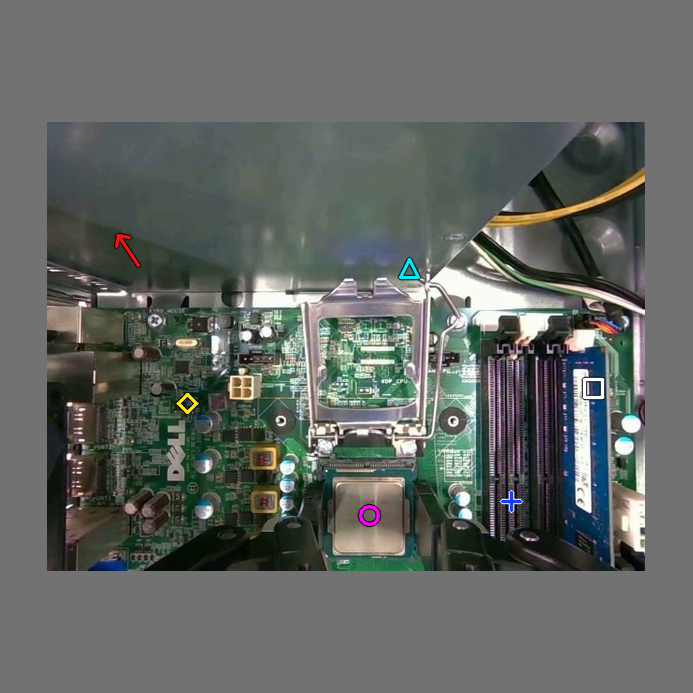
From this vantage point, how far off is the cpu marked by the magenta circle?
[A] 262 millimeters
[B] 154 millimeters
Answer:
[B]
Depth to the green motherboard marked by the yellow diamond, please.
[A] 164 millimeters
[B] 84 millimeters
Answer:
[A]
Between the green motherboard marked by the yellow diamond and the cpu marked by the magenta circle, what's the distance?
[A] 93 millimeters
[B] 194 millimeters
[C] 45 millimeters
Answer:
[A]
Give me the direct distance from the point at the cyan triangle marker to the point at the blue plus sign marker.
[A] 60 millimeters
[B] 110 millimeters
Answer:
[B]
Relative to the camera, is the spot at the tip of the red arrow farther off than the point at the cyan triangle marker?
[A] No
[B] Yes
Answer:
[A]
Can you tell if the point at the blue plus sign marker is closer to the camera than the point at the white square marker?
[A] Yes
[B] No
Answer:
[B]
